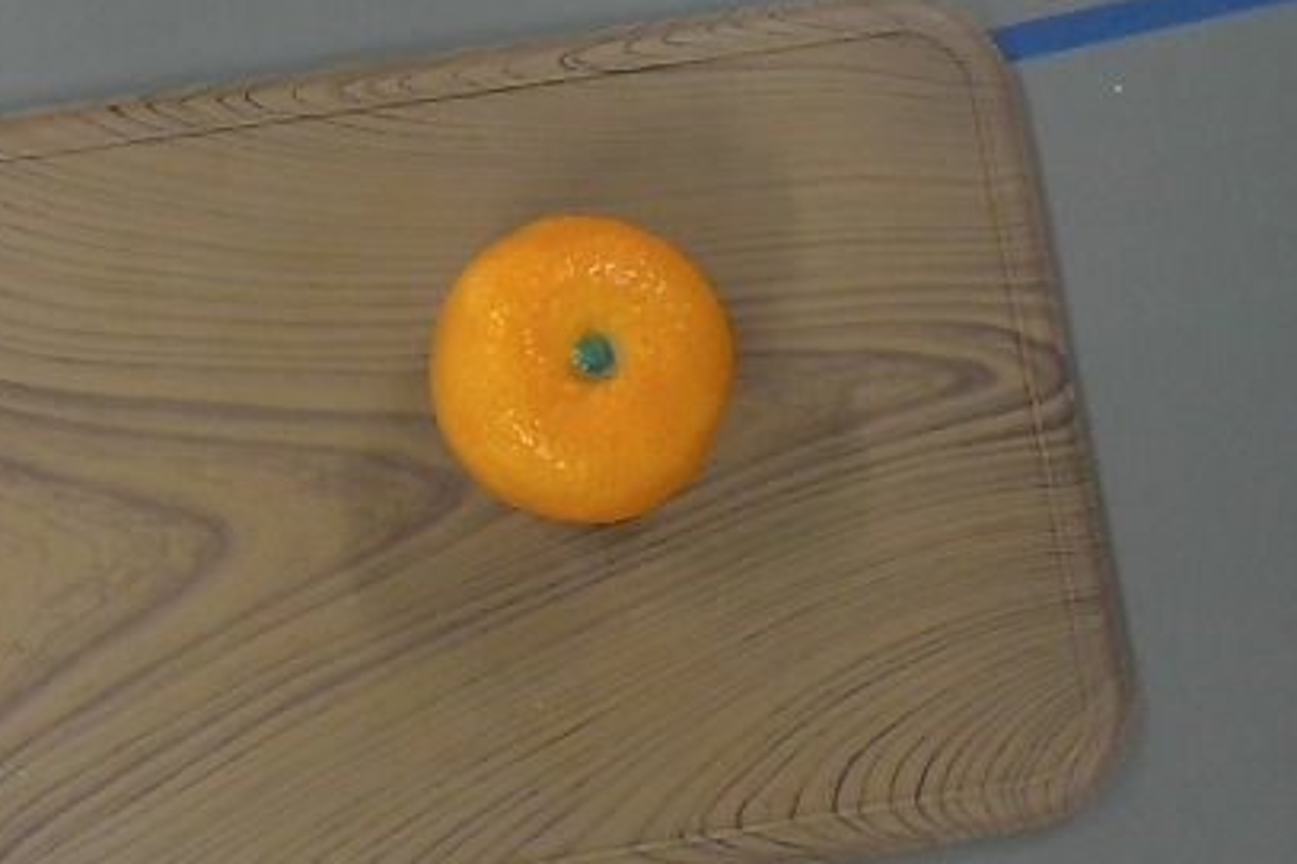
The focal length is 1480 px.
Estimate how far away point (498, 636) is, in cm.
36.9
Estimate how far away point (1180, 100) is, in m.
0.399
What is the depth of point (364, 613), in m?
0.368
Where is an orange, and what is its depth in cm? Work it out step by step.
Position in the image: (581, 361)
Edge pixels: (532, 508), (626, 224)
Size in pixels = √((626 − 532)² + (508 − 224)²) = 299 px
Real size ≈ 6.7 cm
Depth = focal length × real size / size in pixels = 1480 × 6.7 / 299 = 33.2 cm
